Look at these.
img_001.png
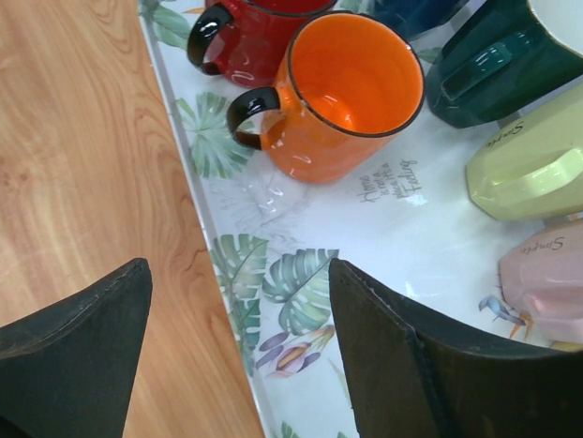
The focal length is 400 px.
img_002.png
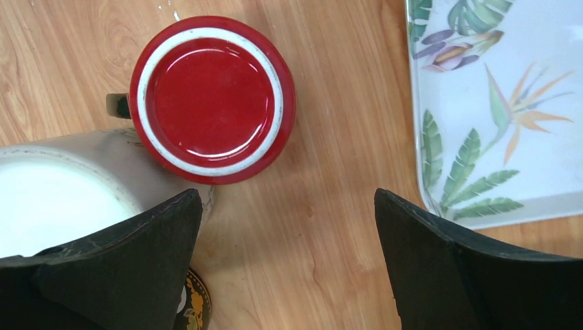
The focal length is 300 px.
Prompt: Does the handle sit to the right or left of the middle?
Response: left

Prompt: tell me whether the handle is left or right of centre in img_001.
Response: right

